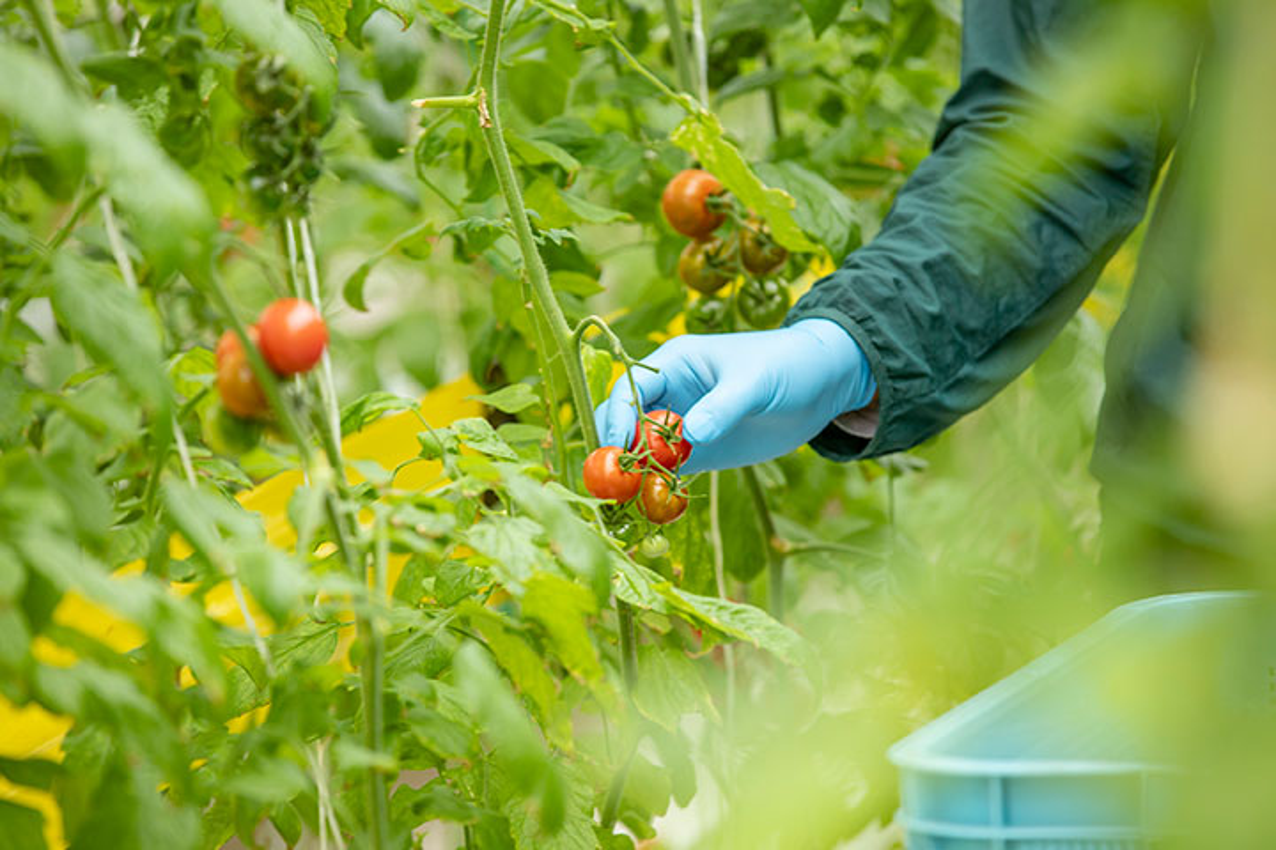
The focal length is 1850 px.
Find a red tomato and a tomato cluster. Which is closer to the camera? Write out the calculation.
Red tomato: at (240, 378), depth ≈ 75.1 cm
Tomato cluster: at (723, 257), depth ≈ 130.1 cm
Depths: 75.1 < 130.1
Closer: red tomato
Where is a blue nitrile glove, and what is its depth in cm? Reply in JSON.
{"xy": [746, 390], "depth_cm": 114.7}
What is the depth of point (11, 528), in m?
0.68
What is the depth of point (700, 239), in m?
1.31
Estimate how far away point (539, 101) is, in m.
1.40
